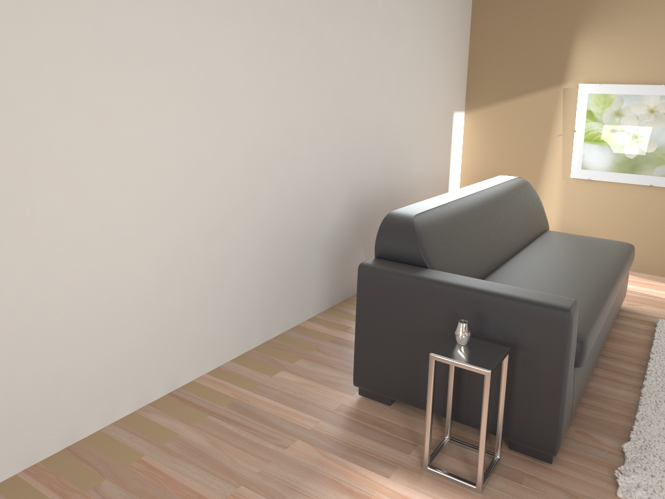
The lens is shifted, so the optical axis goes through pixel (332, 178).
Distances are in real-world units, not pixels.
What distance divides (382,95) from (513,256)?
1451 mm

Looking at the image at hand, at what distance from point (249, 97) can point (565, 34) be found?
329cm

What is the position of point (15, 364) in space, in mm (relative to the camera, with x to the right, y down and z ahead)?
(-1121, 656, 2023)

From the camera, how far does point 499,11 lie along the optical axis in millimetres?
5231

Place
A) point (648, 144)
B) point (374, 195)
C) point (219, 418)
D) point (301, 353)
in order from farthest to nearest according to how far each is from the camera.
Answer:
1. point (648, 144)
2. point (374, 195)
3. point (301, 353)
4. point (219, 418)

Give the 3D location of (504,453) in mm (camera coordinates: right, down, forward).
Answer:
(689, 1099, 2291)

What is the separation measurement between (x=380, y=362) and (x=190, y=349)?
914 millimetres

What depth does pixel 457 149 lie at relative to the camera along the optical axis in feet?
17.9

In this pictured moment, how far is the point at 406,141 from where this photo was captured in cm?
450

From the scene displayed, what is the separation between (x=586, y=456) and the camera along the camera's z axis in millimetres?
2288

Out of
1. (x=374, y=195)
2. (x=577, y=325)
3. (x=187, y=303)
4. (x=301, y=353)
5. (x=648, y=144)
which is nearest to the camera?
(x=577, y=325)

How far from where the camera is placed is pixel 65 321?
7.11ft

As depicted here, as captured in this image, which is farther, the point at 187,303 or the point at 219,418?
the point at 187,303

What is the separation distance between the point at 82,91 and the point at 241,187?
1.00 m

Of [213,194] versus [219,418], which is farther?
[213,194]

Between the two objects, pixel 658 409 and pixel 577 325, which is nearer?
pixel 577 325

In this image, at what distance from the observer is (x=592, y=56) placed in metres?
4.85

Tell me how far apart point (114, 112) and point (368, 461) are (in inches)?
66.2

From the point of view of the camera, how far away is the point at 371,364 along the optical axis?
2.58 metres

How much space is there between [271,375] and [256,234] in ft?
2.38

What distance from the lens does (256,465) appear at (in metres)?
2.16

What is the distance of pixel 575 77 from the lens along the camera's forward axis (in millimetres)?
4941

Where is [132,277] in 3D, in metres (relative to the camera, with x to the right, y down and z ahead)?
(-0.84, 0.42, 2.41)
